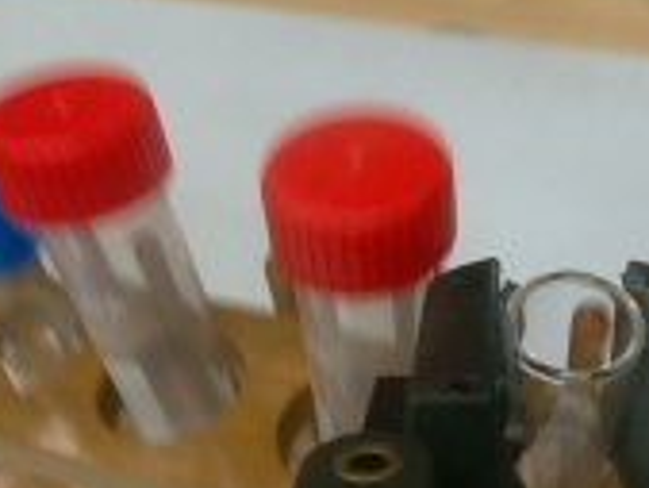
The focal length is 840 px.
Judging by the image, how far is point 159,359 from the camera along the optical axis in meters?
0.12

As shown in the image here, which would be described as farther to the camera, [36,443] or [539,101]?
[539,101]

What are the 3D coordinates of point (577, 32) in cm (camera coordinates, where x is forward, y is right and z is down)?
(38.5, 12.0, -10.0)

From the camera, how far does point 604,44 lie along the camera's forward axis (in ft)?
1.23

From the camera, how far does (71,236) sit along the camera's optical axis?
4.23 inches

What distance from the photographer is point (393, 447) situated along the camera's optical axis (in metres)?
0.07

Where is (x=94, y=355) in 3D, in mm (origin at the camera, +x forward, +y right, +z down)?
(141, -36, 18)

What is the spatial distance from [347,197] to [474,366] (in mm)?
19

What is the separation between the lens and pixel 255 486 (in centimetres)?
11.7

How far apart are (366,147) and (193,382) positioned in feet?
0.21

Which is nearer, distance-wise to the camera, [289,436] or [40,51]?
[289,436]

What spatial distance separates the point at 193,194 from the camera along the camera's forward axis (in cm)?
30.9

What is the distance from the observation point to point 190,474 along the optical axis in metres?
0.12

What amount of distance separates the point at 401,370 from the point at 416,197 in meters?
0.02

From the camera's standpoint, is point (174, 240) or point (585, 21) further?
point (585, 21)

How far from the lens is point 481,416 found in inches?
2.82

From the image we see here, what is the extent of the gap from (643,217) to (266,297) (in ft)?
0.40
